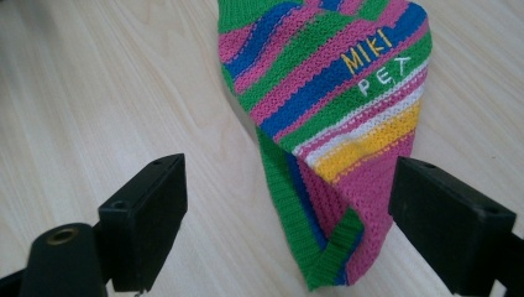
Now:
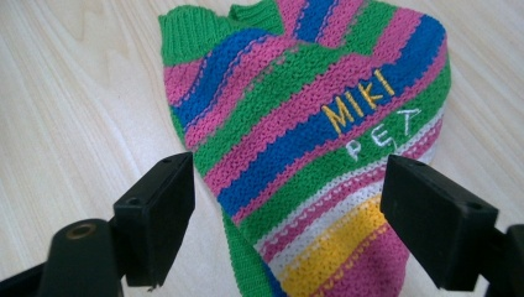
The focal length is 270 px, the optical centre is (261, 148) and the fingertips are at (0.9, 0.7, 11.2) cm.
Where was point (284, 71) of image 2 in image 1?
[314, 28]
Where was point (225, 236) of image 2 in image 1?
[262, 165]
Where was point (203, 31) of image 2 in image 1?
[256, 3]
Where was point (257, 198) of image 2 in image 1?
[291, 126]
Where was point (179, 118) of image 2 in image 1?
[230, 71]
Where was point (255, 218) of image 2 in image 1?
[291, 136]
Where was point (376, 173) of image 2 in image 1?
[380, 105]
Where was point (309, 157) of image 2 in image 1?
[330, 96]
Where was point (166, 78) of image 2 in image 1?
[220, 43]
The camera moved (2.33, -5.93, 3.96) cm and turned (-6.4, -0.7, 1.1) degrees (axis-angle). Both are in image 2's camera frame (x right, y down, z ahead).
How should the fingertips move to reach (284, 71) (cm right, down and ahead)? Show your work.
Same point in image 1: (314, 28)
Lens distortion: small
Corrected for the turn = (314, 28) rotated by (6.4, 0.7, -1.1) degrees = (318, -12)
Shift in y = -12 - 71 = -83 px
Pixels from centre = -12 - 148 = -160 px
Depth = (focal length * move down - pixels from centre * move ahead) / shift = (270 * (-5.93) - (-160) * 3.96) / (-83) = (-1601.1 - (-633.6)) / (-83) = -967.5 / (-83) = 11.7 cm
Right of the camera = (x - centre x) * depth / focal length = (284 - 261) * 11.7 / 270 = 1.0 cm
Down from the camera = (y - centre y) * depth / focal length = (71 - 148) * 11.7 / 270 = -3.3 cm
From the fingertips = (right, down, depth) - fingertips = (1.0, -3.3, 11.7) - (0.9, 0.7, 11.2) = (0.1, -4.0, 0.5) cm
Between the fingers? no
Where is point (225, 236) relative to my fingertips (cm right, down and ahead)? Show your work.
Same point in image 1: (262, 165)
Lens distortion: small
Corrected for the turn = (262, 165) rotated by (6.4, 0.7, -1.1) degrees = (265, 135)
Shift in y = 135 - 236 = -101 px
Pixels from centre = 135 - 148 = -13 px
Depth = (focal length * move down - pixels from centre * move ahead) / shift = (270 * (-5.93) - (-13) * 3.96) / (-101) = (-1601.1 - (-51.48)) / (-101) = -1549.62 / (-101) = 15.3 cm
Right of the camera = (x - centre x) * depth / focal length = (225 - 261) * 15.3 / 270 = -2.0 cm
Down from the camera = (y - centre y) * depth / focal length = (236 - 148) * 15.3 / 270 = 5.0 cm
From the fingertips = (right, down, depth) - fingertips = (-2.0, 5.0, 15.3) - (0.9, 0.7, 11.2) = (-2.9, 4.3, 4.1) cm
Between the fingers? no
